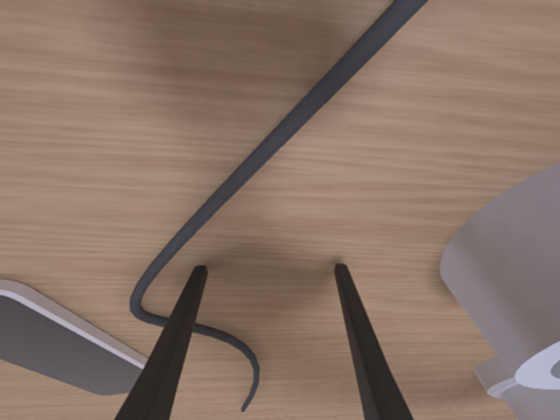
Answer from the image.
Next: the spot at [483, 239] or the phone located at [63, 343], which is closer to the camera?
The spot at [483, 239].

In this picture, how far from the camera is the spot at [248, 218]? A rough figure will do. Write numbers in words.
Ten centimetres.

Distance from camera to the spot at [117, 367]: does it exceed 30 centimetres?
No.

